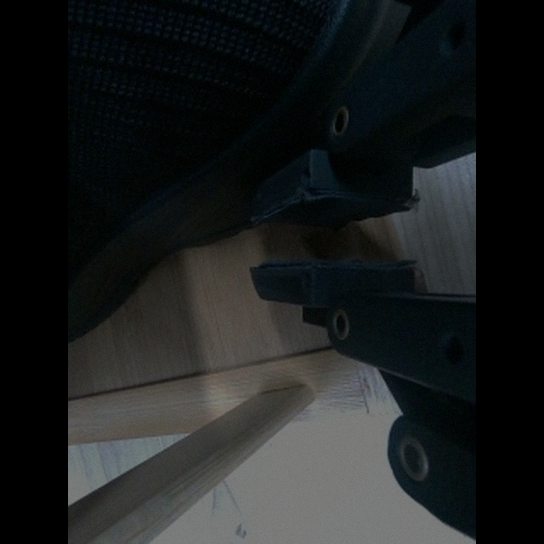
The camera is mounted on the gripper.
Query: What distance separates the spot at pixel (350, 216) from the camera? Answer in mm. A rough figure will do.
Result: 87
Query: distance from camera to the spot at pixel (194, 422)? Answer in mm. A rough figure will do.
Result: 136
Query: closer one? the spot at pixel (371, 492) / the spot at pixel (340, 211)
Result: spot at pixel (340, 211)
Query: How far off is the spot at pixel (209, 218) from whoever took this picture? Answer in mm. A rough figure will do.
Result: 108
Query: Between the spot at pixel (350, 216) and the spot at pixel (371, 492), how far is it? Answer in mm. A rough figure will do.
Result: 87
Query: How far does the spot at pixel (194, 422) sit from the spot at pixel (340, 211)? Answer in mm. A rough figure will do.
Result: 98
